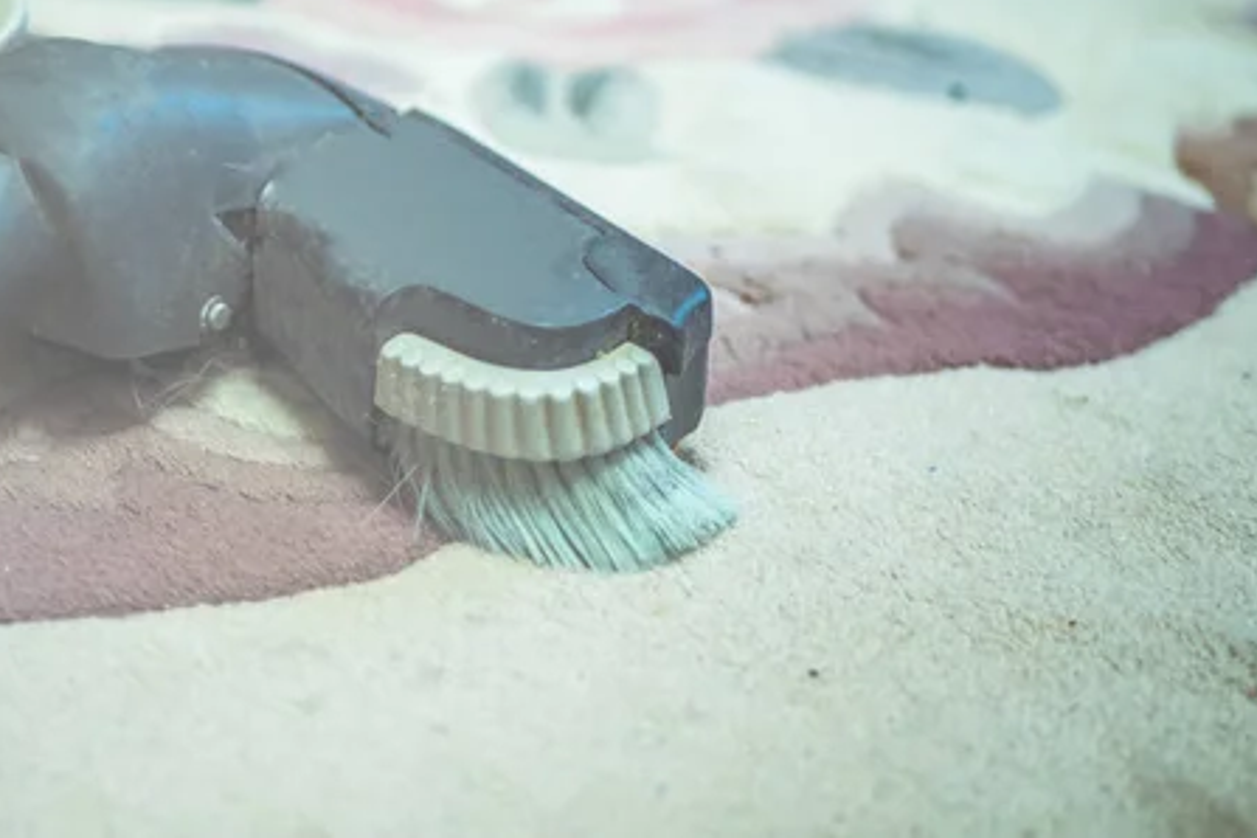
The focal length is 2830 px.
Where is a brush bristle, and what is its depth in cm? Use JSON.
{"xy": [563, 501], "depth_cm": 62.1}
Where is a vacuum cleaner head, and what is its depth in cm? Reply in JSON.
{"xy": [164, 262], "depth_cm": 65.1}
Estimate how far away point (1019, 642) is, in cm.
60.4
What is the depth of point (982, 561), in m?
0.627
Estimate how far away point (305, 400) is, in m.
0.671
